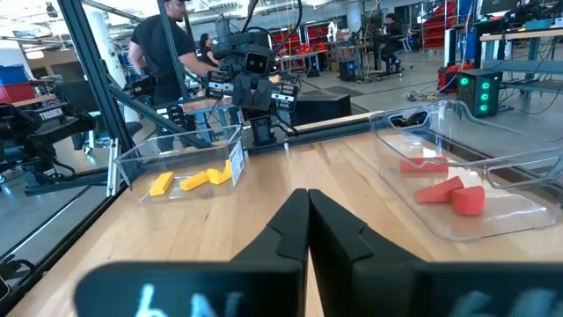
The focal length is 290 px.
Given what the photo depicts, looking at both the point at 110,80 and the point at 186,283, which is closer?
the point at 186,283

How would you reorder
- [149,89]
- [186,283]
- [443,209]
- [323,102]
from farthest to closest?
[323,102]
[149,89]
[443,209]
[186,283]

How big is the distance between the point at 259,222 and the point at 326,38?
560.4cm

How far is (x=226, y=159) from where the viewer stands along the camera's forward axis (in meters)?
0.563

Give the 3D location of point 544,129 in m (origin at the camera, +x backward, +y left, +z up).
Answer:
(-2.684, -2.512, 0.259)

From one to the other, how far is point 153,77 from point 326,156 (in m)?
1.781

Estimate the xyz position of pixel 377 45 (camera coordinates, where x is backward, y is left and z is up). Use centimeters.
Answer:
(-540.4, -185.1, 211.1)

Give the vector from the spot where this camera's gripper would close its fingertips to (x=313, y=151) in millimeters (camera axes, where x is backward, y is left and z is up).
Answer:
(-591, -70, 30)

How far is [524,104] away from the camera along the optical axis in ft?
11.091

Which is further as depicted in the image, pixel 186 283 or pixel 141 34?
pixel 141 34

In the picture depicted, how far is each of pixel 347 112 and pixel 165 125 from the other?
2239mm

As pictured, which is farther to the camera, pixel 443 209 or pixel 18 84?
pixel 18 84

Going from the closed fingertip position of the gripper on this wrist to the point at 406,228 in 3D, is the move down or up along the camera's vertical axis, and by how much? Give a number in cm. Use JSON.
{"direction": "down", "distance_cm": 7.6}

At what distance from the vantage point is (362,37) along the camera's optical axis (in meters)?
5.363

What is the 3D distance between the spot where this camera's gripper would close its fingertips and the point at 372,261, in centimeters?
5.1

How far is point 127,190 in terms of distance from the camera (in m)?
0.670

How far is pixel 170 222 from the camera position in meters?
0.494

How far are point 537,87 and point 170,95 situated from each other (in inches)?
146.29

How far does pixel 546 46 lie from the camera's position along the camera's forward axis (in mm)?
3178

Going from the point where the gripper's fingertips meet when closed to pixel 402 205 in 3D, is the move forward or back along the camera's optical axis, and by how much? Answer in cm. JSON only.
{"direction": "forward", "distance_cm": 31.6}

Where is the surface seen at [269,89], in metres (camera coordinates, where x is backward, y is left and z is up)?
(-0.568, 0.022, 0.133)

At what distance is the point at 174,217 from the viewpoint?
50.5 cm

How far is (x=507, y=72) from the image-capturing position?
11.220ft

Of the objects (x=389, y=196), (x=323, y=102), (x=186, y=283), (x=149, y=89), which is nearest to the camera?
(x=186, y=283)

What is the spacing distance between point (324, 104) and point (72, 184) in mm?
2219

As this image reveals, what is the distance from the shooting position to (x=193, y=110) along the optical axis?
1.920 metres

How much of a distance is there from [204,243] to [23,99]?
403.9 cm
